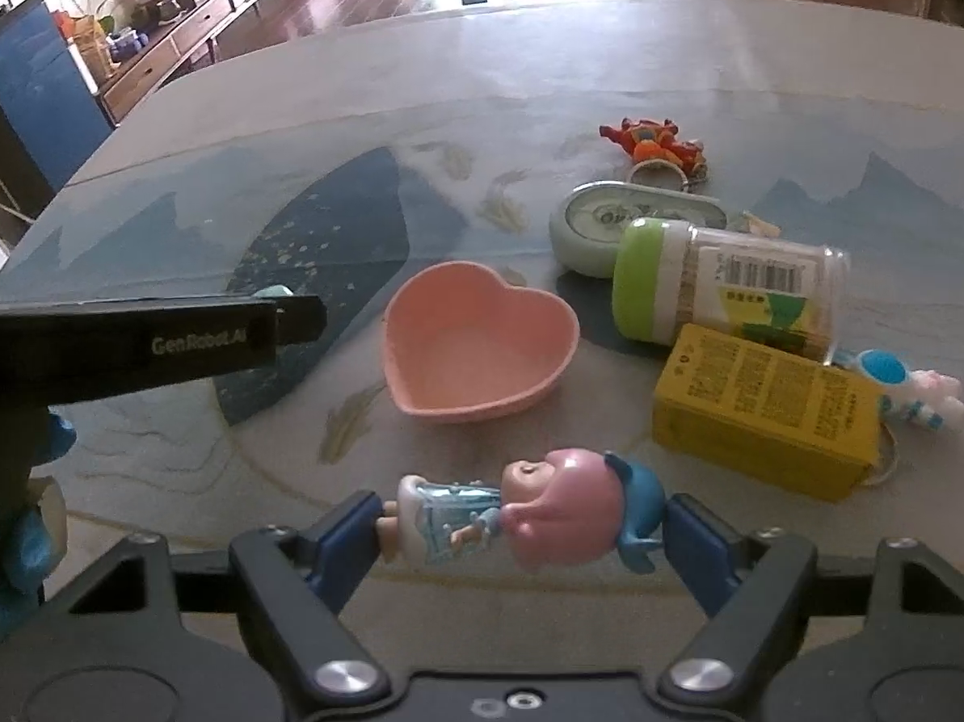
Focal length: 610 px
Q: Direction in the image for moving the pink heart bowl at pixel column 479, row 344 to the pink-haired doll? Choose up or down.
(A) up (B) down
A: (B)
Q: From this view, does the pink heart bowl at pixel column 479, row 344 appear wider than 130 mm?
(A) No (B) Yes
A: (A)
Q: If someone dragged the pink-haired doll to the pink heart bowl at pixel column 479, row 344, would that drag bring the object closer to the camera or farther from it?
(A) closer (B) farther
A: (B)
